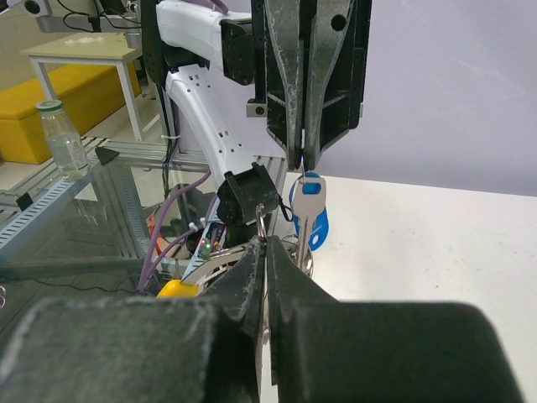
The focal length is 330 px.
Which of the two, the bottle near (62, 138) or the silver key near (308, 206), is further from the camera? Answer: the bottle
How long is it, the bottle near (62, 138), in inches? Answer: 6.7 inches
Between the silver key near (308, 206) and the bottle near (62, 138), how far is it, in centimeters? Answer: 70.3 centimeters
